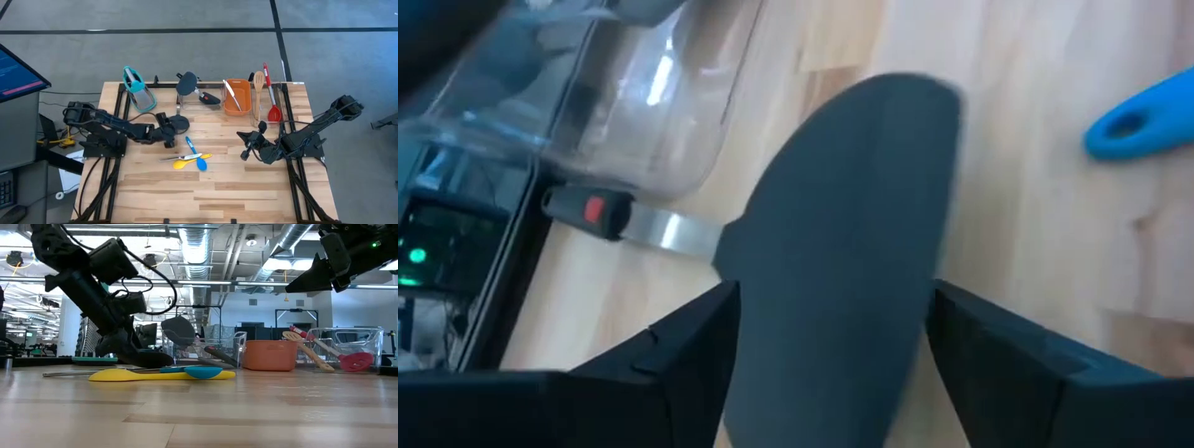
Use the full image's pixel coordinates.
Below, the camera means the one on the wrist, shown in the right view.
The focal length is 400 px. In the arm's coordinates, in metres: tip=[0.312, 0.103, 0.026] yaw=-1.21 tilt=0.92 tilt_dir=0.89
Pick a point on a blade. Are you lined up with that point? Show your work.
Blade: at (858, 186)
Going straight down, the gripper lands at: (845, 301)
Error right in the image ≈ 0.007 m
Error up in the image ≈ 0.034 m
Image right, in the arm's axes = (cos(yaw), sin(yaw)) = (cos(-1.21), sin(-1.21)) = (0.353, -0.936)
Image up, in the arm's axes = (-sin(yaw), cos(yaw)) = (0.936, 0.353)
Move = error right × image right + error up × image up = 0.007 × (0.353, -0.936) + 0.034 × (0.936, 0.353) = (0.034, 0.005) m
New position = tip + move = (0.312, 0.103) + (0.034, 0.005) = (0.346, 0.108) m
Distance to move = √(0.034² + 0.005²) = 0.034 m
Lined up (within 0.02 m)? 0.034 ≥ 0.02, so no
